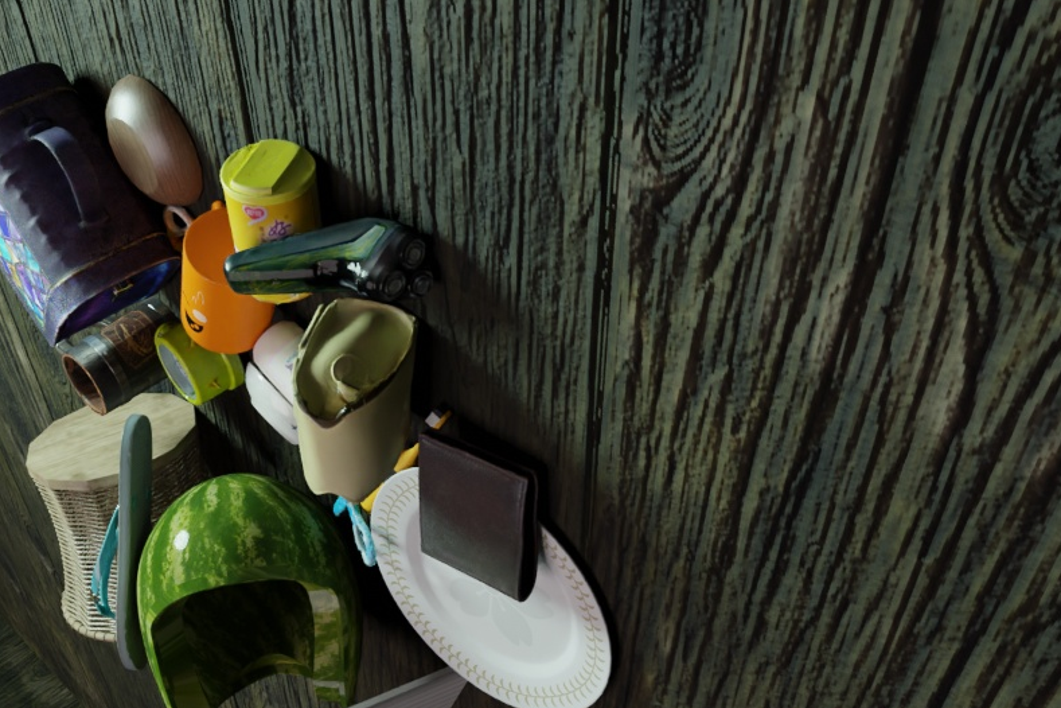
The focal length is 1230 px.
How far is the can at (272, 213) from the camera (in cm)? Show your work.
Edges: (263, 139), (293, 301)
Real span parallel to the image plane ≈ 12.0 cm
Span in pixels = √((293 - 263)² + (301 - 139)²) = 165 px
Depth = focal length × real span / span in pixels = 1230 × 12.0 / 165 = 89.5 cm
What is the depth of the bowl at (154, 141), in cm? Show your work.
Edges: (121, 78), (185, 207)
Real span parallel to the image plane ≈ 12.1 cm
Span in pixels = √((185 - 121)² + (207 - 78)²) = 144 px
Depth = focal length × real span / span in pixels = 1230 × 12.1 / 144 = 103.4 cm
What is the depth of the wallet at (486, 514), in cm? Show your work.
Edges: (428, 428), (526, 599)
Real span parallel to the image plane ≈ 14.7 cm
Span in pixels = √((526 - 428)² + (599 - 428)²) = 197 px
Depth = focal length × real span / span in pixels = 1230 × 14.7 / 197 = 91.8 cm
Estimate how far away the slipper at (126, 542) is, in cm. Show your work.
Edges: (132, 414), (124, 666)
Real span parallel to the image plane ≈ 24.9 cm
Span in pixels = √((132 - 124)² + (666 - 414)²) = 252 px
Depth = focal length × real span / span in pixels = 1230 × 24.9 / 252 = 121.5 cm
